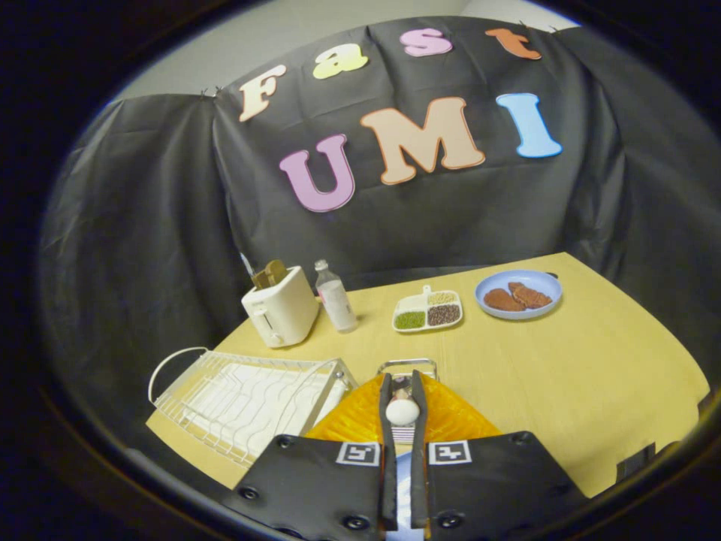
Along the camera's viewing axis, point (x=284, y=329) is 56.1 cm out.
Point (x=369, y=110) lies at a distance from point (x=284, y=329) of about 83.4 cm.
The vector from point (x=466, y=427) to point (x=298, y=125) has a length of 108.1 cm.
In the depth comparison of point (x=384, y=297) and point (x=319, y=255), the closer one is point (x=384, y=297).
The distance between the lens and point (x=295, y=216) is 94.0 cm.
Point (x=369, y=110) appears at a camera distance of 69.2 cm.
